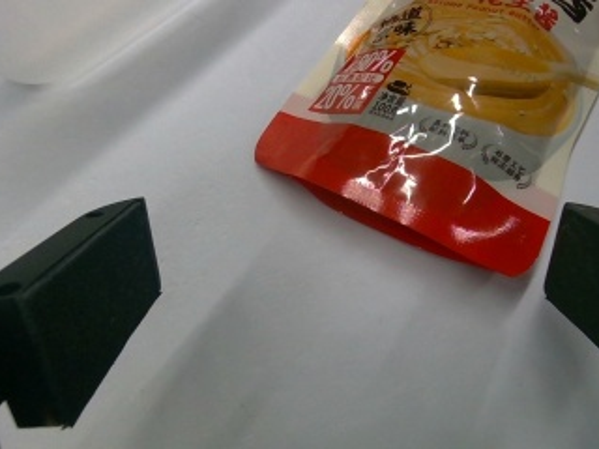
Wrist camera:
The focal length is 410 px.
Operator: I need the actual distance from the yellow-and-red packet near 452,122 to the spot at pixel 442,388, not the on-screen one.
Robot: Estimated: 7.1 cm.
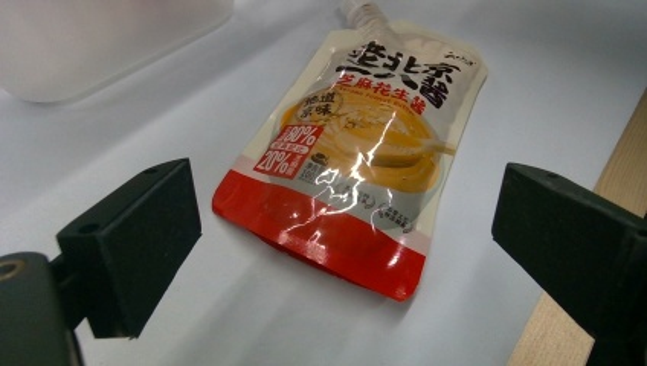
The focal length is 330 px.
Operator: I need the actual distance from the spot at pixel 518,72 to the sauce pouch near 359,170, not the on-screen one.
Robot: Estimated: 13.9 cm.
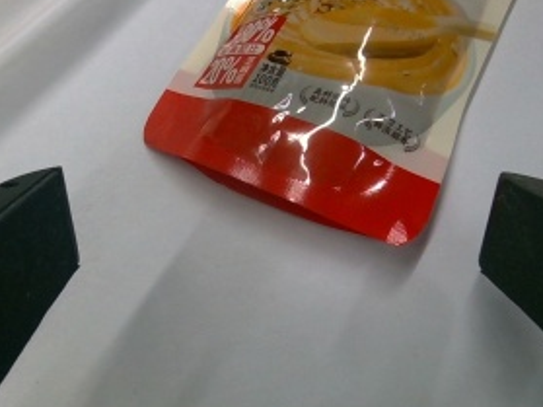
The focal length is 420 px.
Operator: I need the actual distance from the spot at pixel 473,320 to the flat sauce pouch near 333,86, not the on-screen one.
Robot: Estimated: 7.0 cm.
